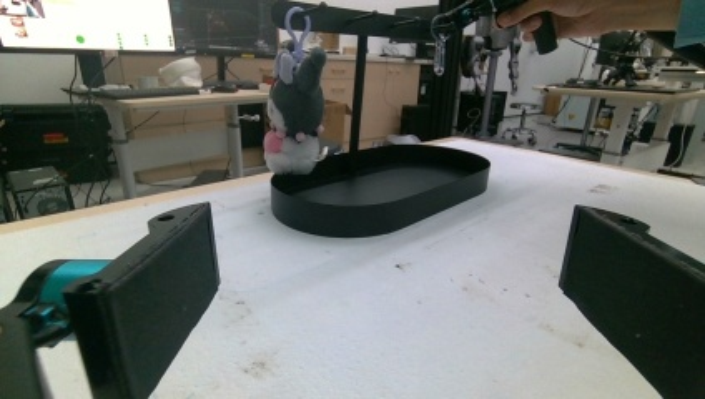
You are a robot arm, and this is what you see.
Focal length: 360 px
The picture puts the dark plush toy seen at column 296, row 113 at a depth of 0.34 metres.
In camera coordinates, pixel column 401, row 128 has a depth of 3.44 metres.
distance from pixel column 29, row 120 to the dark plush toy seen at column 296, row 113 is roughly 2.53 metres
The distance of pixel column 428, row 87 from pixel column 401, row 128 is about 0.47 metres.
